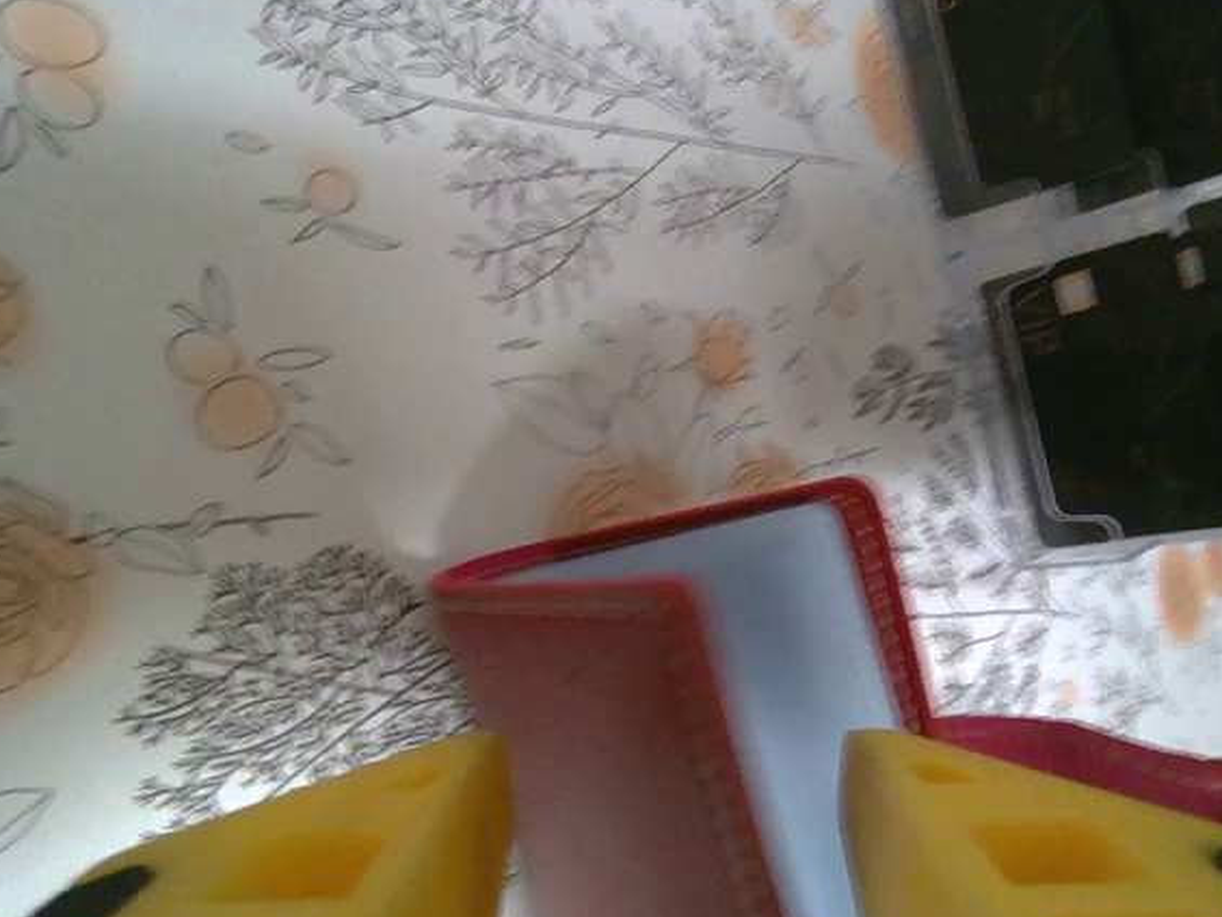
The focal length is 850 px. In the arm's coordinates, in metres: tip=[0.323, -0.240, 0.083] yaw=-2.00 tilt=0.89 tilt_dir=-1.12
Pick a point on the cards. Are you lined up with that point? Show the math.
Cards: pixel (1177, 394)
Where the gripper would land if lowered straight down: (492, 729)
Offset right in the picture ≈ 0.194 m
Offset up in the picture ≈ 0.077 m
Picture right, in the arm's axes = (cos(yaw), sin(yaw)) = (cos(-2.00), sin(-2.00)) = (-0.416, -0.909)
Picture up, in the arm's axes = (-sin(yaw), cos(yaw)) = (0.909, -0.416)
Move = offset right × picture right + offset up × picture up = 0.194 × (-0.416, -0.909) + 0.077 × (0.909, -0.416) = (-0.011, -0.208) m
Target = tip + move = (0.323, -0.240) + (-0.011, -0.208) = (0.312, -0.448) m
Length of the move = √((-0.011)² + (-0.208)²) = 0.208 m
Lined up (within 0.02 m)? 0.208 ≥ 0.02, so no
